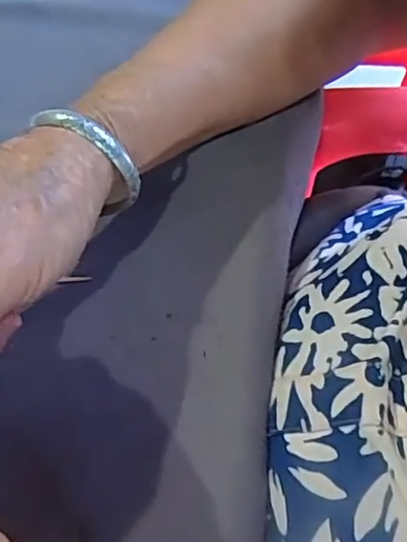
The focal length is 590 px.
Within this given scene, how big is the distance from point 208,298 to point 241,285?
0.02 metres

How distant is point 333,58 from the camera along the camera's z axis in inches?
11.96

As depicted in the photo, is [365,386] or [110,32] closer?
[365,386]

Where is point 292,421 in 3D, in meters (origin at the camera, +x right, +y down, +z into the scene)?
(0.037, 0.062, 0.244)

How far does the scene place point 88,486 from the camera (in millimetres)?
241

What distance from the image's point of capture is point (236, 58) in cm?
26.7

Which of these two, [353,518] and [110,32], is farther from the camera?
[110,32]

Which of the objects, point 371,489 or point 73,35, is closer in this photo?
point 371,489

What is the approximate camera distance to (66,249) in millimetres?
207

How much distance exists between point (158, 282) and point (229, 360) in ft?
0.17

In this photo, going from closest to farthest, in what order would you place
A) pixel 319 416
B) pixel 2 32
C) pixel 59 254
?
pixel 59 254, pixel 319 416, pixel 2 32

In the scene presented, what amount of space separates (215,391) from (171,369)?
2.2cm

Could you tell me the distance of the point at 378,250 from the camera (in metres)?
0.28

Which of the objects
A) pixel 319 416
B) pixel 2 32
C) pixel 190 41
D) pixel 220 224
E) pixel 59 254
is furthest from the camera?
pixel 2 32

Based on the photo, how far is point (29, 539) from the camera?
0.23 meters

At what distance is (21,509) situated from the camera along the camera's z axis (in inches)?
9.40

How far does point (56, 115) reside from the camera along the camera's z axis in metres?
0.23

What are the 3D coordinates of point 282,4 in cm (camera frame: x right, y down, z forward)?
(3.7, -12.5, 27.2)

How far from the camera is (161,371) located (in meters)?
0.26

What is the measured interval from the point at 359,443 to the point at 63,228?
0.440 ft

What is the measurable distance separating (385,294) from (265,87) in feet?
0.38

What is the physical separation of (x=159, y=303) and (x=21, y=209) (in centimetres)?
9.6

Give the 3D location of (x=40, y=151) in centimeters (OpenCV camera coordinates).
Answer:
(-5.9, -4.4, 21.2)
